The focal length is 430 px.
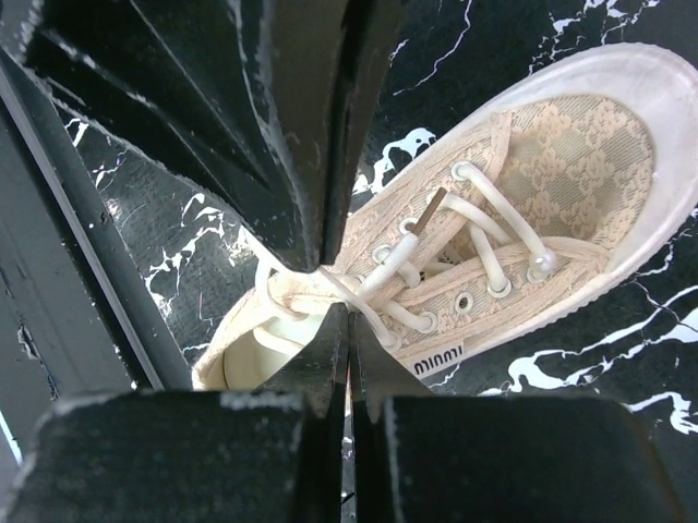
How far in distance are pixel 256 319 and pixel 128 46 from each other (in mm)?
112

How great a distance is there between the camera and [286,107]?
62 mm

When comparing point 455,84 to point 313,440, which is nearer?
point 313,440

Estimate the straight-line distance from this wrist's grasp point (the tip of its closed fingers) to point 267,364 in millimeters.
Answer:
60

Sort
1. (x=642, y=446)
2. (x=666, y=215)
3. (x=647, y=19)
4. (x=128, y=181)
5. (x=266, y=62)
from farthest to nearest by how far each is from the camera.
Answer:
(x=128, y=181), (x=647, y=19), (x=666, y=215), (x=266, y=62), (x=642, y=446)

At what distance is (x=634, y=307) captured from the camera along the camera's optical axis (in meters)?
0.200

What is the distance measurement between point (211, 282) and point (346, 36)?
22.2 centimetres

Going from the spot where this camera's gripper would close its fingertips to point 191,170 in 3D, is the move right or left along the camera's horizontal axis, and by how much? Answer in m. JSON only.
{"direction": "left", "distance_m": 0.037}

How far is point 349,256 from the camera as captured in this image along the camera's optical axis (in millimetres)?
164

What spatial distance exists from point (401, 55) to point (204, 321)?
0.639 ft

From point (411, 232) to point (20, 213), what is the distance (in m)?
0.305

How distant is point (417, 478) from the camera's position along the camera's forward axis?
1.19 inches

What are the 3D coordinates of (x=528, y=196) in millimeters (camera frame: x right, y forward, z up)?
(74, 180, 29)

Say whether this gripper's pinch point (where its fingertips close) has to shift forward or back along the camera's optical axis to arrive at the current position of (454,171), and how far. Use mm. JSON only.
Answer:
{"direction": "forward", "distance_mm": 20}

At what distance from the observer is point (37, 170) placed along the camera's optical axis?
12.02 inches

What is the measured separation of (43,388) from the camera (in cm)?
30.4

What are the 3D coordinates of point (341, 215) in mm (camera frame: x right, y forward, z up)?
(-3, 107, 13)

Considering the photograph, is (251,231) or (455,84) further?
(455,84)

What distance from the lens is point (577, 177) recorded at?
0.170 m

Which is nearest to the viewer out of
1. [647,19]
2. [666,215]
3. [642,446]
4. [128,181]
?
[642,446]

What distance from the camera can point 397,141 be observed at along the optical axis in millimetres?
229

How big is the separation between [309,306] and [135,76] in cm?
10.0

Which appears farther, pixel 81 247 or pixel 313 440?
pixel 81 247

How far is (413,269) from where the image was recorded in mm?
154

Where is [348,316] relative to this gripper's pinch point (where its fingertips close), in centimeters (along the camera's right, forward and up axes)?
(0.0, -1.2, 0.3)

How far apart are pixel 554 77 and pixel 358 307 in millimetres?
117

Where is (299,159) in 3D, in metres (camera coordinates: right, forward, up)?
(-0.010, 0.076, 0.019)
